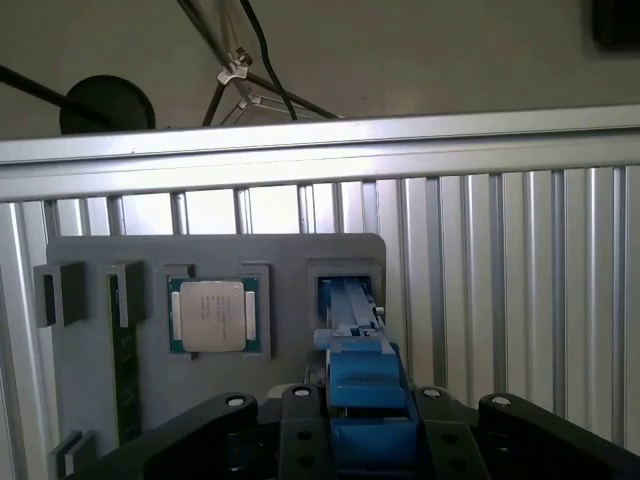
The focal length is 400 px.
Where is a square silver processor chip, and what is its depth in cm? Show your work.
Pixel: (212, 305)
Endpoints: (213, 281), (213, 351)
Span in pixels = 351 − 281 = 70 px
Actual span ≈ 4.1 cm
Depth = focal length × actual span / span in pixels = 400 × 4.1 / 70 = 23.4 cm
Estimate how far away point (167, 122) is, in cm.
102.0
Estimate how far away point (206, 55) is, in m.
1.023
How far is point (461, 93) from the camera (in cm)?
105.3
